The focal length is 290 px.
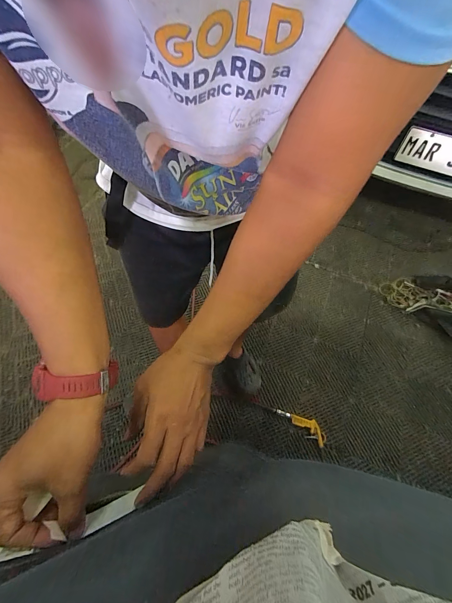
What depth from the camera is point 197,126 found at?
9.95 inches

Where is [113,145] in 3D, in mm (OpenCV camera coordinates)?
(-98, -136, 251)

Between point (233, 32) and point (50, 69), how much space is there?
0.12 meters

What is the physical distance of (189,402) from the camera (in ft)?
1.12

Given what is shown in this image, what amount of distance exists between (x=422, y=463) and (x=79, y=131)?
4.493 feet

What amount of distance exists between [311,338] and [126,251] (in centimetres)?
96.5

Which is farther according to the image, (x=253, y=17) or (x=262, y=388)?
(x=262, y=388)

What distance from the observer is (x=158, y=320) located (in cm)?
73.9

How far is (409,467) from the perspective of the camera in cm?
103.8

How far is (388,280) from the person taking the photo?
4.938 ft

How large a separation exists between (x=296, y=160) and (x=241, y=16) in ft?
0.35

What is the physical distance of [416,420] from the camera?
1.15 meters

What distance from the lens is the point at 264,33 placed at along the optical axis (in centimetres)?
18.4

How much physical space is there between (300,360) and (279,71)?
116.5 cm

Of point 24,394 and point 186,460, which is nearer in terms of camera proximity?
point 186,460

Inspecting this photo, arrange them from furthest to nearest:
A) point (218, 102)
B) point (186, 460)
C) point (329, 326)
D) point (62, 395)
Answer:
1. point (329, 326)
2. point (186, 460)
3. point (62, 395)
4. point (218, 102)

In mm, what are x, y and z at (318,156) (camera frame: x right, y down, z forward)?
(78, -123, 243)

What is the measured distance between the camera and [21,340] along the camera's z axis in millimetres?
1222

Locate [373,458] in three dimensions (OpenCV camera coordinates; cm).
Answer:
(53.8, 57.2, 104.8)

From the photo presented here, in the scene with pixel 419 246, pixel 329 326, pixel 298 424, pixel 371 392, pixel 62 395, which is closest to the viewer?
pixel 62 395

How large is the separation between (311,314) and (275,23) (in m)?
1.26

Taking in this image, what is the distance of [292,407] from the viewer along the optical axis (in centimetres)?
114.1

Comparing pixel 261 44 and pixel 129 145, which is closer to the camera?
pixel 261 44
